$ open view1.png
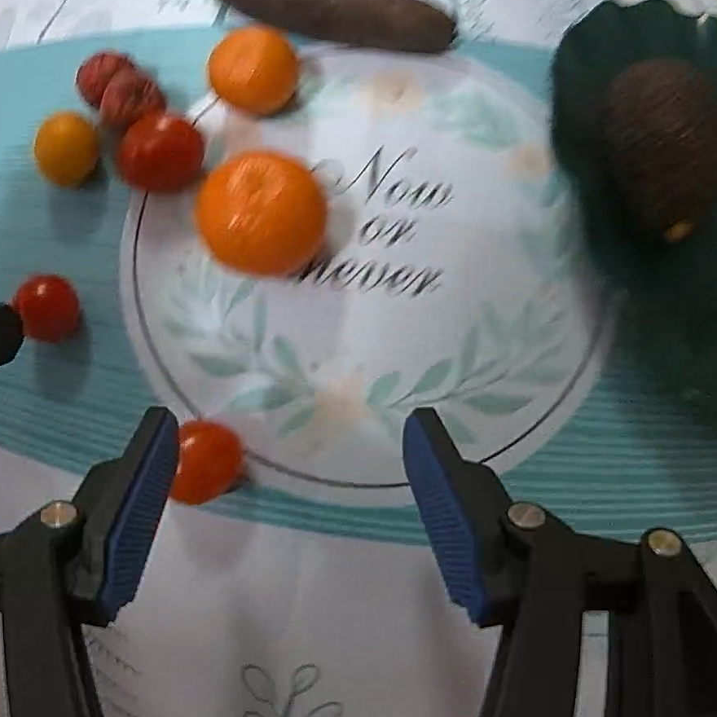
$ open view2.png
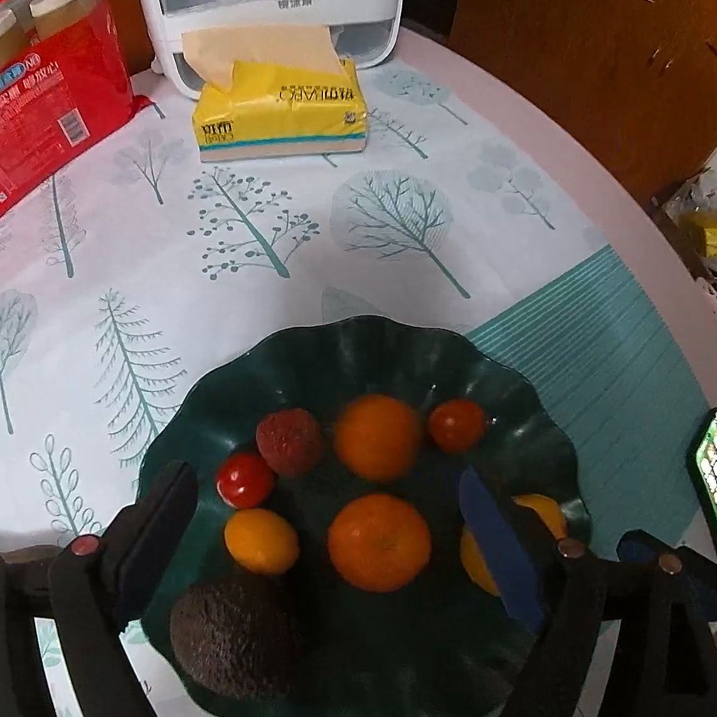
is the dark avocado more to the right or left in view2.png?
Left
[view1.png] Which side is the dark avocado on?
Right
